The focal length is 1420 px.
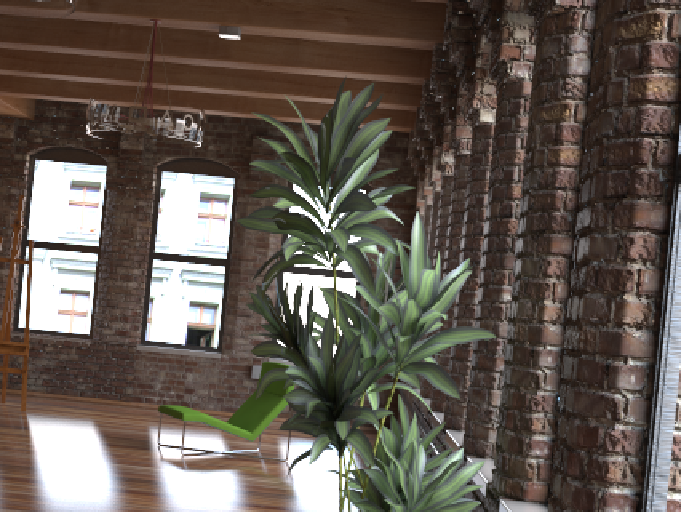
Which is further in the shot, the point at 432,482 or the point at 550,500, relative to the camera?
the point at 432,482

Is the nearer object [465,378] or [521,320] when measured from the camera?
[521,320]

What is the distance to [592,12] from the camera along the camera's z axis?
4.97m

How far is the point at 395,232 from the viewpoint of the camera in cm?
1579

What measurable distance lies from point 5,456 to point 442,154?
3951mm

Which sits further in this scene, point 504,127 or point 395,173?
point 395,173

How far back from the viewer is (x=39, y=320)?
15.9 meters

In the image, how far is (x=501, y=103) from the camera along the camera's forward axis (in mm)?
6575

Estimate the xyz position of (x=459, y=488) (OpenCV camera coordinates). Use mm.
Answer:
(413, 811, 4944)

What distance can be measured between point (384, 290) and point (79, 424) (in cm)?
808

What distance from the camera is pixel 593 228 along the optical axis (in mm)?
3596

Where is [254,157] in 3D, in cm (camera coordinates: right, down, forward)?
(-95, -108, 1562)

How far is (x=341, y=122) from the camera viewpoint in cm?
503

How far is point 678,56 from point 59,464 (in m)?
7.27

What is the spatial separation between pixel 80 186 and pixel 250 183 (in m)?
1.96

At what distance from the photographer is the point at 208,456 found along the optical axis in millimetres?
11428

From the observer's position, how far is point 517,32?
21.1 feet

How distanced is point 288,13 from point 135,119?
1273mm

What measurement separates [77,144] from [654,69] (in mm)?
12903

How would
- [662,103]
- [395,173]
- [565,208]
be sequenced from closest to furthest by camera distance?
1. [662,103]
2. [565,208]
3. [395,173]

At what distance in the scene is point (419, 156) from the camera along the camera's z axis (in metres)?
13.9

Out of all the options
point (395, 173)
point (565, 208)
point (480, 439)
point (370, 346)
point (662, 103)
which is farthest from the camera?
point (395, 173)

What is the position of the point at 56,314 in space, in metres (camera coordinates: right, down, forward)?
(-3.23, 0.66, 15.94)
